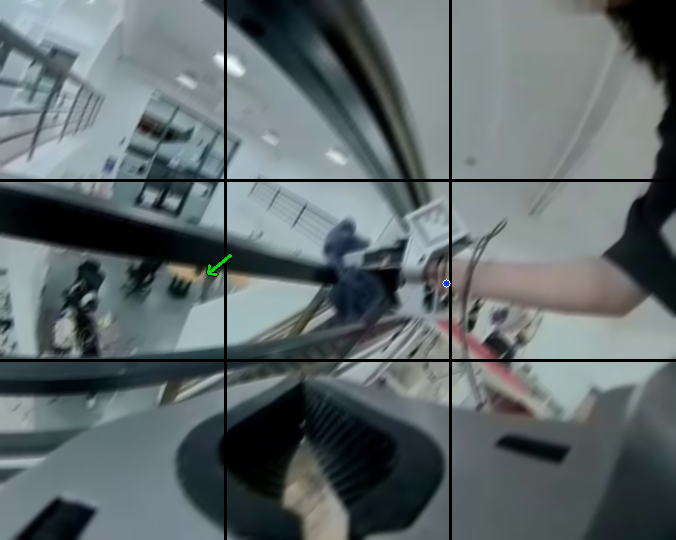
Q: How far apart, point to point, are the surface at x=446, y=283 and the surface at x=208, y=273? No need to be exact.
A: 6.2 m
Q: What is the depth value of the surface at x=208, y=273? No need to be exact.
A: 5.3 m
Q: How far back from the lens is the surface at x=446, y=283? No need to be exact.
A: 0.3 m
